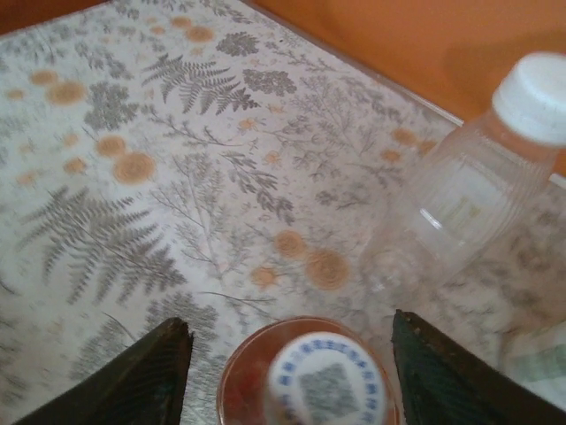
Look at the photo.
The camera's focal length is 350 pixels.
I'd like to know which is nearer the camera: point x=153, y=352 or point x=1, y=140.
point x=153, y=352
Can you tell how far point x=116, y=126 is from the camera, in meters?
0.373
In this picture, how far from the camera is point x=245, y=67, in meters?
0.452
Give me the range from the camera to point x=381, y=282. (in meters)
0.301
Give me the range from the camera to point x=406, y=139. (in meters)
0.405
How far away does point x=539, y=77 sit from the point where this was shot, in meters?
0.137
